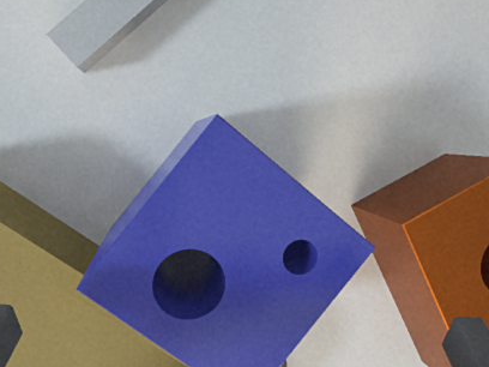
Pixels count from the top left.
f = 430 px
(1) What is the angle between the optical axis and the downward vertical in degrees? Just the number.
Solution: 13
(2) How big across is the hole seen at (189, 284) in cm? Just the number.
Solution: 2
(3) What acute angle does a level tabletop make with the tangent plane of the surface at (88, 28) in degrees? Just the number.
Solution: 0
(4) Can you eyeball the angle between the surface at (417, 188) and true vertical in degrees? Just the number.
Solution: 0
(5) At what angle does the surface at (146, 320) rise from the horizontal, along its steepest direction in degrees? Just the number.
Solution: 0
